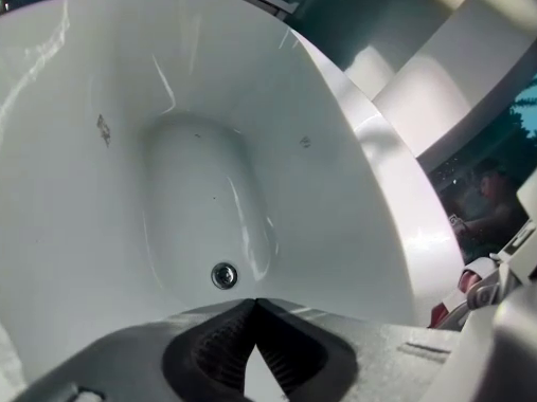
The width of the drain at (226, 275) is 6.8 centimeters.
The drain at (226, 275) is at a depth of 39.8 centimeters.
